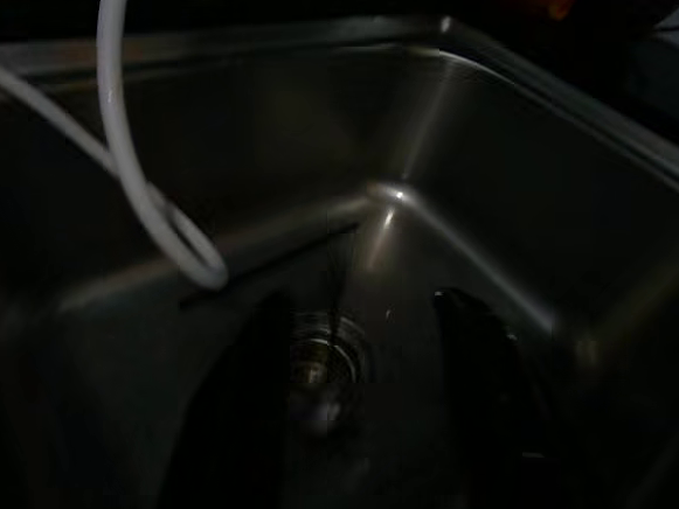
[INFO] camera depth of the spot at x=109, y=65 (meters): 0.214
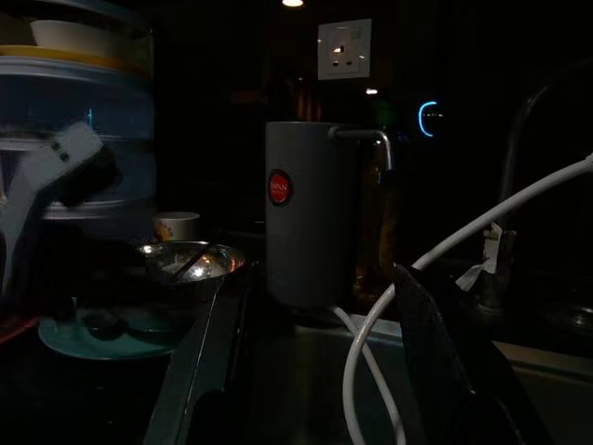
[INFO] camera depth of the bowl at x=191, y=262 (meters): 0.457
